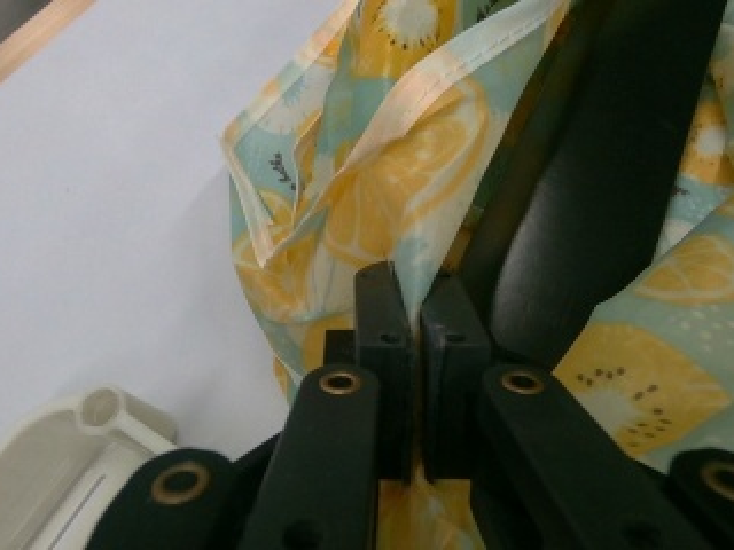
- Find the real distance, not the image one, between point (56, 173) and point (138, 186).
- 5.4cm
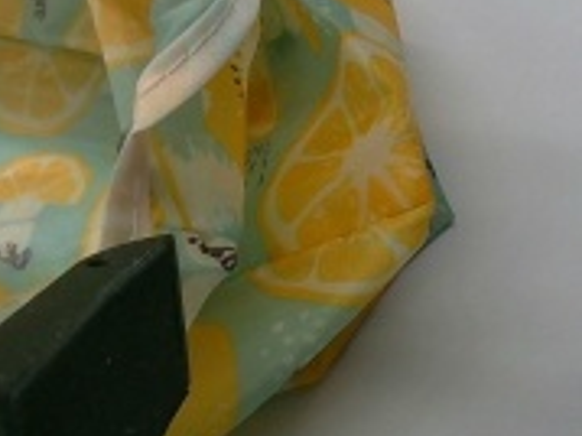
- Find the real distance, not the image one, between point (450, 164) and point (531, 151).
- 2.1cm
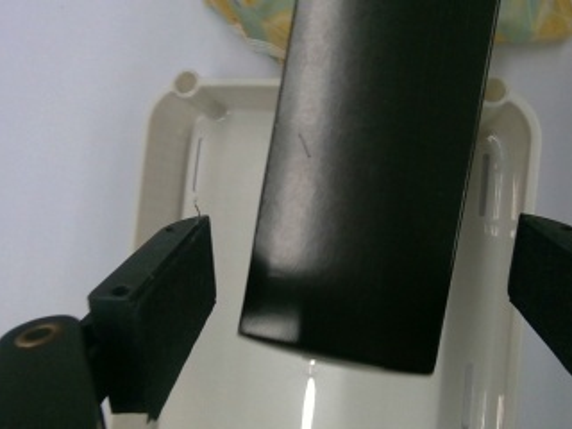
- Find the real distance, not the image one, between point (138, 79) and point (45, 272).
- 14.9cm
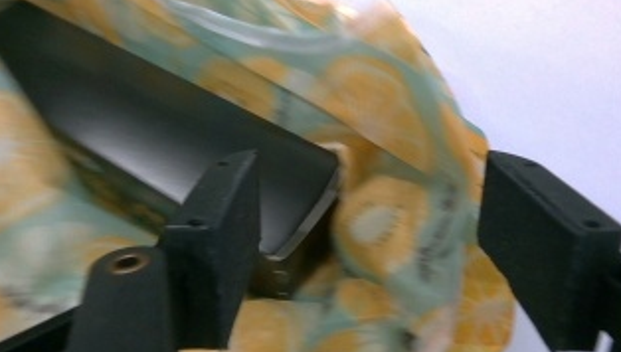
- Find the real distance, not the image one, between point (580, 250) and point (327, 105).
- 10.9cm
